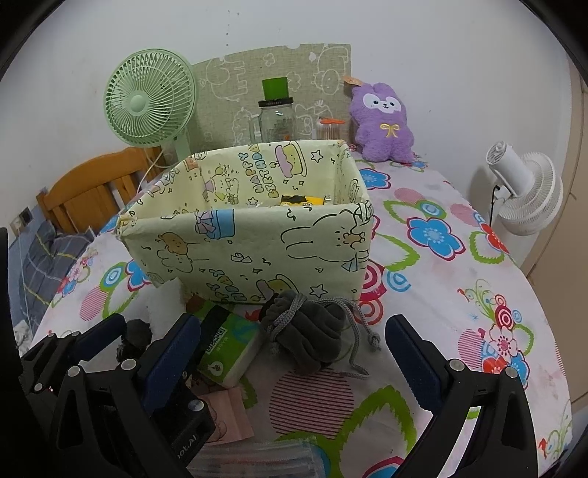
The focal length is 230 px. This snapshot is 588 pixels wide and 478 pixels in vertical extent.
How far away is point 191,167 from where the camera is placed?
24.7 cm

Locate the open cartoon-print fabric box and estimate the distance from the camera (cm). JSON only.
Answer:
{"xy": [250, 239], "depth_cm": 14.0}

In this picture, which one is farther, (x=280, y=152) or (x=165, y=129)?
(x=165, y=129)

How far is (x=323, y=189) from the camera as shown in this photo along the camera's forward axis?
26.5cm

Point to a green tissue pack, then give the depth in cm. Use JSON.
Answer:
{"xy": [228, 346], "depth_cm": 14.8}

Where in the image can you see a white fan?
[525,191]

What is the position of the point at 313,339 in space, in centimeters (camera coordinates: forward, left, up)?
(13.9, -1.4, -5.7)

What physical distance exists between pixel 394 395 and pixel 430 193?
1.055ft

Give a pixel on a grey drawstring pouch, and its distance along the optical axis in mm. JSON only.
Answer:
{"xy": [312, 331], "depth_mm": 141}

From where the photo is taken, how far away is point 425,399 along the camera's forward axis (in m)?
0.061

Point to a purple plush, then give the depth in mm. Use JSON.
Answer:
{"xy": [382, 125], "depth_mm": 395}

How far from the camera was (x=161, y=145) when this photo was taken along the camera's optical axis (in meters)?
0.552

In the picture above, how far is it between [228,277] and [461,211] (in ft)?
1.121

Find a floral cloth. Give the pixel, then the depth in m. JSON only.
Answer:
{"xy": [440, 294], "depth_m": 0.179}

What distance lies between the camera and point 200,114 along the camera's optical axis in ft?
1.644

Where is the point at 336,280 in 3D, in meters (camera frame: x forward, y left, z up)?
(0.163, -0.032, -0.021)

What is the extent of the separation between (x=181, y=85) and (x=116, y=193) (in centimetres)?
58.9

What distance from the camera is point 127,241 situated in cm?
14.6

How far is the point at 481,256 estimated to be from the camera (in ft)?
0.679

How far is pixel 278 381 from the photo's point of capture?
14.4 centimetres

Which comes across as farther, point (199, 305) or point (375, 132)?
point (375, 132)

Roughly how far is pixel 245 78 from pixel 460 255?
59.0 centimetres
